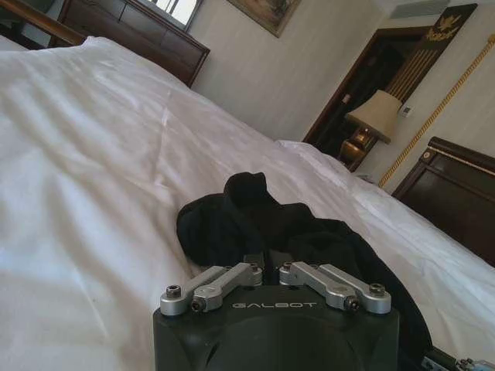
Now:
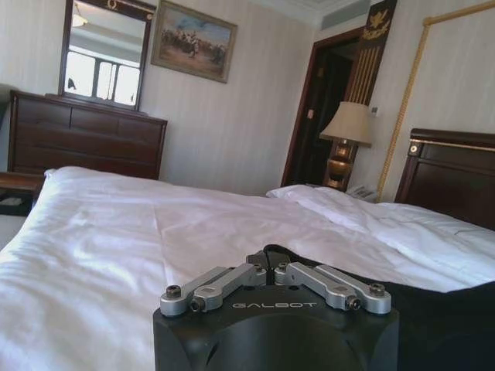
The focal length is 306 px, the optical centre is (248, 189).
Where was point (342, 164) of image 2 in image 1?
[356, 149]
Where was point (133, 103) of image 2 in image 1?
[185, 22]
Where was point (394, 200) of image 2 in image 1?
[391, 194]
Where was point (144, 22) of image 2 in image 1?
out of view
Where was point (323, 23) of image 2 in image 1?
[394, 12]
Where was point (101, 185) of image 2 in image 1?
[133, 59]
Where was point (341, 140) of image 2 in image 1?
[364, 127]
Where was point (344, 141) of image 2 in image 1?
[366, 129]
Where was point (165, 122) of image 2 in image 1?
[208, 51]
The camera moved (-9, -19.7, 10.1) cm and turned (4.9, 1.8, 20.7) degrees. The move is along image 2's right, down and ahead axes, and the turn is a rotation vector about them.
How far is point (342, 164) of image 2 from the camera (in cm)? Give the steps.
Same point in image 1: (356, 149)
Lens distortion: small
With the camera's turn undone = (356, 149) rotated by (-4.9, -1.8, -20.7) degrees = (328, 142)
Parallax in y = 142 - 164 = -22 px
Pixels from centre = 142 - 189 = -47 px
Depth = (focal length * move down - pixels from centre * move ahead) / parallax = (306 * (-19.7) - (-47) * 10.1) / (-22) = (-6028.2 - (-474.7)) / (-22) = -5553.5 / (-22) = 252.4 cm
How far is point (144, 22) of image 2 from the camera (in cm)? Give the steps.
Same point in image 1: out of view, so can't triangulate
Depth ≈ 286.9 cm
